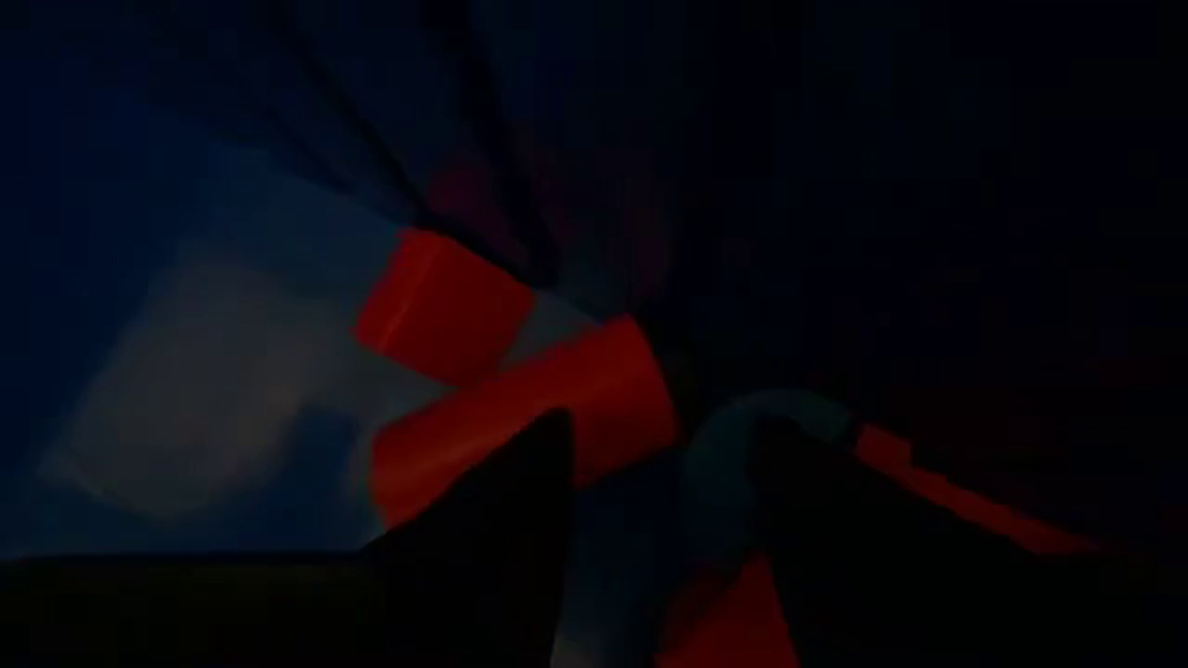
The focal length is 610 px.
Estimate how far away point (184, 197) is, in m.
0.17
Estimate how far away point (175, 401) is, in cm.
16.2
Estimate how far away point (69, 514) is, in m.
0.15
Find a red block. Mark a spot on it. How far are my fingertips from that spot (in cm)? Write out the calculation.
Where the fingertips would meet: at (656, 439), depth ≈ 10.9 cm
Red block: at (448, 307), depth ≈ 14.6 cm
Ahead = object depth − fingertip depth = 14.6 − 10.9 = 3.7 cm
Right of the fingertips ≈ -4.6 cm
Down from the fingertips ≈ -2.6 cm
Straight-line distance = √(ahead² + right² + down²) = √(3.7² + (-4.6)² + (-2.6)²) = 6.5 cm
